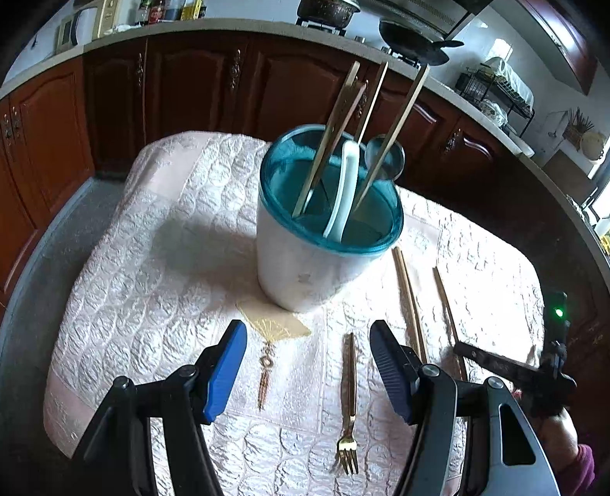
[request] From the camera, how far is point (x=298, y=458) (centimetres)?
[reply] Maybe 14 centimetres.
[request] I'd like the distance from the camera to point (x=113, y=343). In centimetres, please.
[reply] Its depth is about 15 centimetres.
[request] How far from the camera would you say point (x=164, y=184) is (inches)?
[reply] Estimated at 10 inches.
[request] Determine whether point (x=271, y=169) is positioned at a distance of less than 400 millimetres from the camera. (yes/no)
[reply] Yes.
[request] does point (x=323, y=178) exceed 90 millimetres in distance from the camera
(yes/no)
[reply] Yes.
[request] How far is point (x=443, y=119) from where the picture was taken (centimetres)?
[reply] 70 centimetres, roughly.
